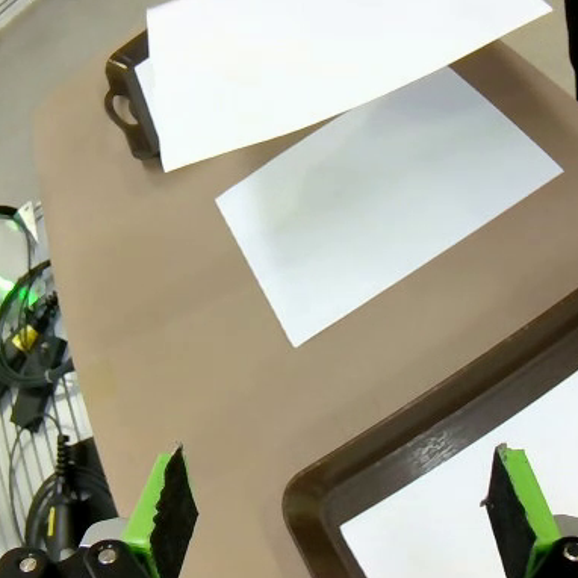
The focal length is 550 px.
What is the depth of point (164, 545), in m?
0.109
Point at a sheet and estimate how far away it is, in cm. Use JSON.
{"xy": [359, 205], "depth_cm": 52.2}
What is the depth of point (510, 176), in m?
0.484
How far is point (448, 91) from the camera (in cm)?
54.7
